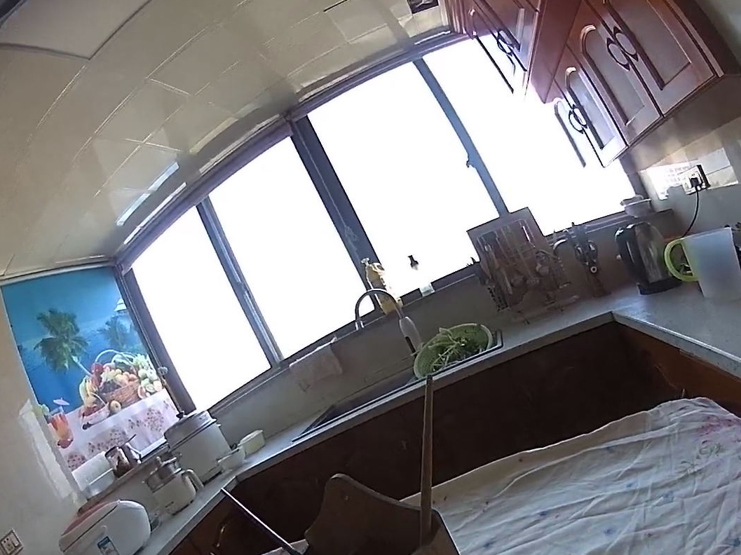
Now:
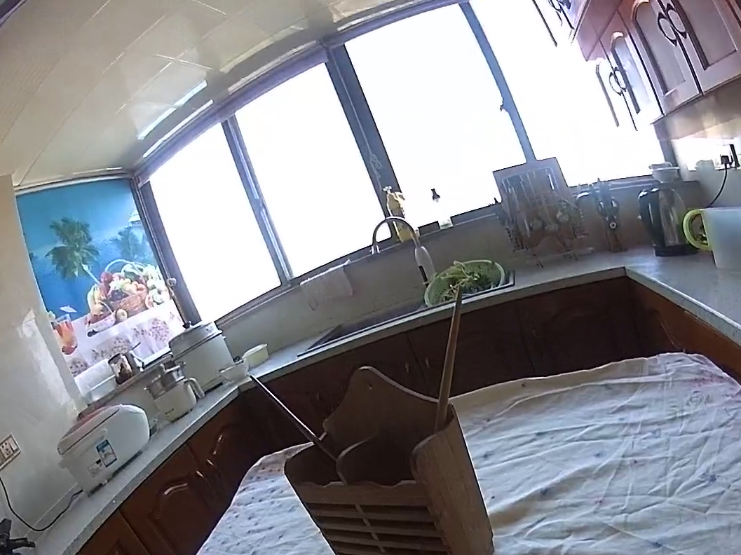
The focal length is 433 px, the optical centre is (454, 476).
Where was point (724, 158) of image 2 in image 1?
[693, 180]
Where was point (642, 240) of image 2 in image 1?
[625, 280]
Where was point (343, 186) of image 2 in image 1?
[322, 262]
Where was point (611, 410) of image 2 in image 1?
[617, 477]
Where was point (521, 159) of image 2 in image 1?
[493, 214]
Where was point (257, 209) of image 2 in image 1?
[240, 292]
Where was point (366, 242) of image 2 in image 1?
[350, 317]
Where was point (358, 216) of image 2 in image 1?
[340, 291]
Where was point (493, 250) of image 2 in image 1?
[478, 312]
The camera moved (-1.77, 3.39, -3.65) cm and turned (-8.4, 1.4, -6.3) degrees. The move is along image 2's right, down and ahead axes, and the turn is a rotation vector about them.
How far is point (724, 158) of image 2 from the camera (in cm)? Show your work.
In image 1: (693, 180)
Lens distortion: too large to triangulate
Estimated depth ≈ 97.4 cm
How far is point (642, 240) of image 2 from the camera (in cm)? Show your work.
In image 1: (625, 280)
Lens distortion: too large to triangulate
Estimated depth ≈ 135.7 cm
